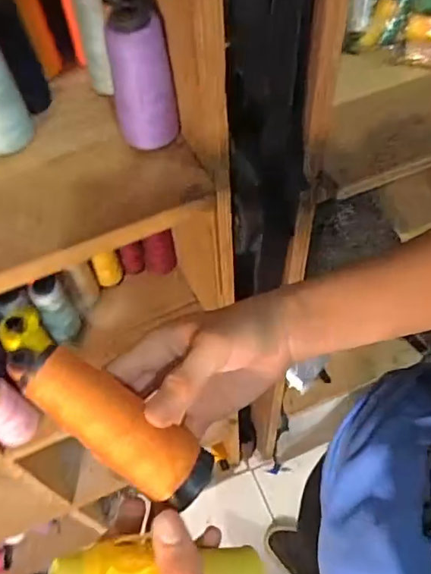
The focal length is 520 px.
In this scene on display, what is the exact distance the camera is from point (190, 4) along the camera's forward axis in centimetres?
34.5

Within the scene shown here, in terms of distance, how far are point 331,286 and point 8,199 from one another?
0.960 ft

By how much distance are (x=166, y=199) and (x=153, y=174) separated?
31 millimetres

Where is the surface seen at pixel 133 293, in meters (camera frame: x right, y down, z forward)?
(-0.126, 0.011, 0.791)

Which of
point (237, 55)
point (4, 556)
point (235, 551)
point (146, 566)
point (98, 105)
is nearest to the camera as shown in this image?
point (146, 566)

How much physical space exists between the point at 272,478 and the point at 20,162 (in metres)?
1.03

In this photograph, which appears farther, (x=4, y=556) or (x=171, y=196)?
(x=4, y=556)

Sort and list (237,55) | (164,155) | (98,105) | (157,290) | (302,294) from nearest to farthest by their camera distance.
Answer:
(302,294) → (237,55) → (164,155) → (98,105) → (157,290)

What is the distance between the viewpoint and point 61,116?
51.2 centimetres

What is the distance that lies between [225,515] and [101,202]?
3.331 ft

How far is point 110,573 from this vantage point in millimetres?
249

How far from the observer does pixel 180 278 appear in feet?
2.64

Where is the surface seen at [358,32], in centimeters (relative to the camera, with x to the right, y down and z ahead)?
(15.8, -28.4, 58.8)

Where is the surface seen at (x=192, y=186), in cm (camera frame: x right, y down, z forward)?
(-2.0, -8.7, 44.8)

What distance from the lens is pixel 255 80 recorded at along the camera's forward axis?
17.50 inches

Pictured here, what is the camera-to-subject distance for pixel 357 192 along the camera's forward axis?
521mm

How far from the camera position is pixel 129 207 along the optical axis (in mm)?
445

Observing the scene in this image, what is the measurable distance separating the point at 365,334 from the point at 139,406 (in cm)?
16.6

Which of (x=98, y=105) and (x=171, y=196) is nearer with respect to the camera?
(x=171, y=196)

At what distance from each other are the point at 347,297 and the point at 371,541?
0.589 feet

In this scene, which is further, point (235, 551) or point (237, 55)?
point (237, 55)

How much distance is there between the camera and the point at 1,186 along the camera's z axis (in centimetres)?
46.1

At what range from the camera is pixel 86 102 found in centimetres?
52.4
